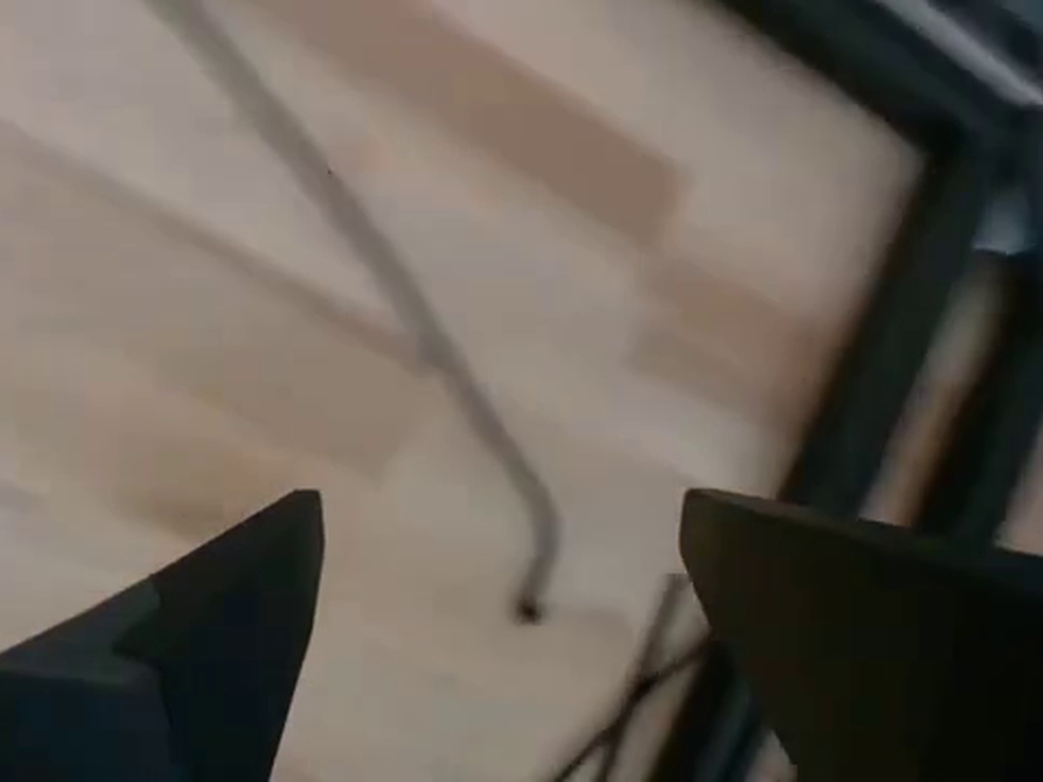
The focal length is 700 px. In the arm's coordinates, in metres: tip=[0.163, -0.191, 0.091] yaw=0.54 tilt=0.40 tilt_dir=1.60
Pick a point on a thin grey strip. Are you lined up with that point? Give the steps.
Thin grey strip: pixel (368, 248)
Going straight down, the gripper lands at: (400, 452)
Gap right in the image ≈ -0.010 m
Gap up in the image ≈ 0.060 m
Image right, in the arm's axes = (cos(yaw), sin(yaw)) = (cos(0.54), sin(0.54)) = (0.858, 0.514)
Image up, in the arm's axes = (-sin(yaw), cos(yaw)) = (-0.514, 0.858)
Move = gap right · image right + gap up · image up = -0.010 · (0.858, 0.514) + 0.060 · (-0.514, 0.858) = (-0.039, 0.046) m
Goal = tip + move = (0.163, -0.191) + (-0.039, 0.046) = (0.124, -0.145) m
Distance to move = √((-0.039)² + 0.046²) = 0.060 m
Lined up (within 0.02 m)? 0.060 ≥ 0.02, so no
